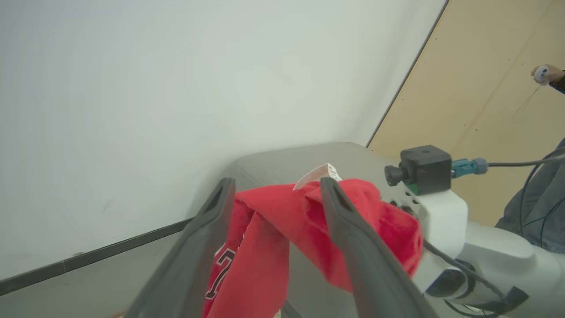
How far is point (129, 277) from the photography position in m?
0.571

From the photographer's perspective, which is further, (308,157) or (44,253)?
(308,157)

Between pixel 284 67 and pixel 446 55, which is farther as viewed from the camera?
pixel 446 55

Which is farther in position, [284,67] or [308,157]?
[308,157]

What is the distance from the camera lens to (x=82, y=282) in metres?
0.513

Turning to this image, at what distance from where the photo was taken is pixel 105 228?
54.6 centimetres

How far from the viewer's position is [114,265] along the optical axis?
580 millimetres

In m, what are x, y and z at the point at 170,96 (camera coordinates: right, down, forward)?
(-0.248, -0.130, 0.480)

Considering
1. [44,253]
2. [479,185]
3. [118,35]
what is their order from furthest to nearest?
1. [479,185]
2. [44,253]
3. [118,35]

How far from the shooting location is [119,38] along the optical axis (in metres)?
0.360

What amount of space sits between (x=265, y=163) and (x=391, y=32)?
97.1cm

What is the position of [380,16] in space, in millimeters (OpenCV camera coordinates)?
(425, -596, 912)

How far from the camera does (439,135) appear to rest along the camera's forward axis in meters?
1.524

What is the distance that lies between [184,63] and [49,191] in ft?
1.229

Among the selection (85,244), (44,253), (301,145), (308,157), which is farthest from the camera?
(301,145)

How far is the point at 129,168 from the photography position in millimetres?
506

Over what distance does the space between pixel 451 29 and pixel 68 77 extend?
198.8 cm

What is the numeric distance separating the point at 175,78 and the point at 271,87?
0.996 ft

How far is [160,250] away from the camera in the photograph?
66.8 cm

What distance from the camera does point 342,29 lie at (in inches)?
30.97

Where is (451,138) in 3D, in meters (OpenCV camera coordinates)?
(1.184, -0.108, 1.480)

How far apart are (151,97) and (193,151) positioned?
0.645 ft

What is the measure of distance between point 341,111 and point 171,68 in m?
0.892
